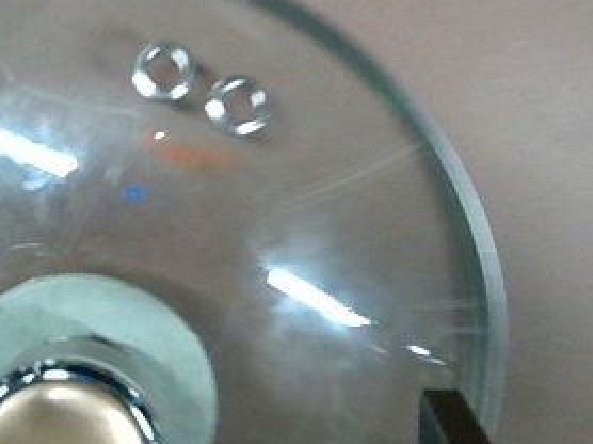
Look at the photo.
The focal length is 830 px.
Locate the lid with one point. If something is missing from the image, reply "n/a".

[84, 293]

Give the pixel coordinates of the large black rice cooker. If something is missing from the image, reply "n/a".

n/a

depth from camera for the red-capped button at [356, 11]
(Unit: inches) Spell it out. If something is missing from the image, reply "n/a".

n/a

